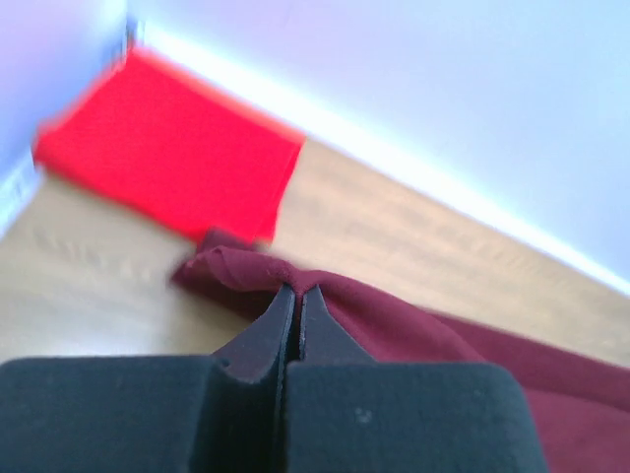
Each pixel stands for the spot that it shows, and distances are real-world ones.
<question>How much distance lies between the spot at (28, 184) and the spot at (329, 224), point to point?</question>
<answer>13.9 in</answer>
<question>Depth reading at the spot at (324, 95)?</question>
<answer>23.4 in</answer>
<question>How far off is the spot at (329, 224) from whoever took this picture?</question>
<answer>21.4 in</answer>
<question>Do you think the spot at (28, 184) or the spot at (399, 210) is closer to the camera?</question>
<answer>the spot at (28, 184)</answer>
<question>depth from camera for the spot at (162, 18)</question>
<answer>21.6 in</answer>
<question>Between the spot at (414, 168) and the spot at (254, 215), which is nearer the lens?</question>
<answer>the spot at (254, 215)</answer>
